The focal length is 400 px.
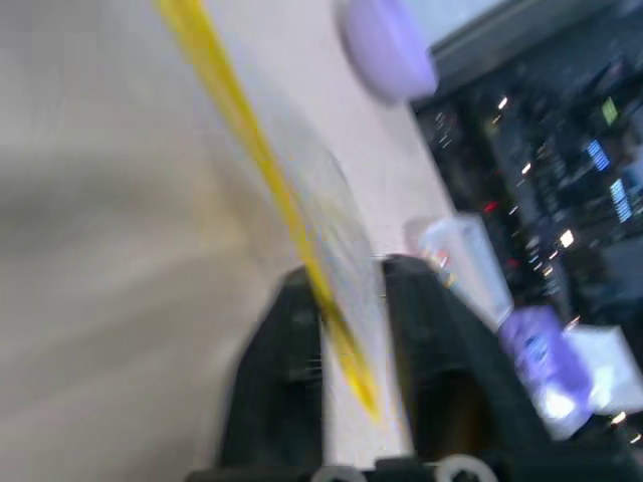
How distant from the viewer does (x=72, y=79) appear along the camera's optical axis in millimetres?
137

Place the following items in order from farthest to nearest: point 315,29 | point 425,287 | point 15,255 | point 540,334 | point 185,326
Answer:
1. point 540,334
2. point 315,29
3. point 185,326
4. point 15,255
5. point 425,287

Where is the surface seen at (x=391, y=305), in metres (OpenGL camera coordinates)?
(0.014, -0.013, -0.078)

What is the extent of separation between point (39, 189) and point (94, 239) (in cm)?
2.1

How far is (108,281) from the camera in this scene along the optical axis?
125 millimetres

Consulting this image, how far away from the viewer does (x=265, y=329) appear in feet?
0.25

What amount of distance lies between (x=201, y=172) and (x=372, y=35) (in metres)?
0.25

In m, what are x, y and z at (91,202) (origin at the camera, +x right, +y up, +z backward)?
(-0.074, 0.012, -0.129)

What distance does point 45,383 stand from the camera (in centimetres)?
10.4

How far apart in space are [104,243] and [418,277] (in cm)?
10.2

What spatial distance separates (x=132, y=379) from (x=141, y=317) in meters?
0.02

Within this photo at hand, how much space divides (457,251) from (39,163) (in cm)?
38.1

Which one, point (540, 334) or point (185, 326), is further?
point (540, 334)

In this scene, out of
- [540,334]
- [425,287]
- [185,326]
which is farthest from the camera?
[540,334]

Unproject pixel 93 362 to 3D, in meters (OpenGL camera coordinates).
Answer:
(-0.066, -0.036, -0.115)

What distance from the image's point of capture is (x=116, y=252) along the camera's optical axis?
13.0 cm

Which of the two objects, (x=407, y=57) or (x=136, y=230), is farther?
(x=407, y=57)

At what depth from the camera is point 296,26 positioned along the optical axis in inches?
12.08

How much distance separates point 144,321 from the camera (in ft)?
0.43

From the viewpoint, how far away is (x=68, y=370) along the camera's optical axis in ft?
0.36

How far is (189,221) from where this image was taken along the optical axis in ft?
0.52

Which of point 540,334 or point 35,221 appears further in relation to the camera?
point 540,334

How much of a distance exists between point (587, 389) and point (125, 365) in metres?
0.47
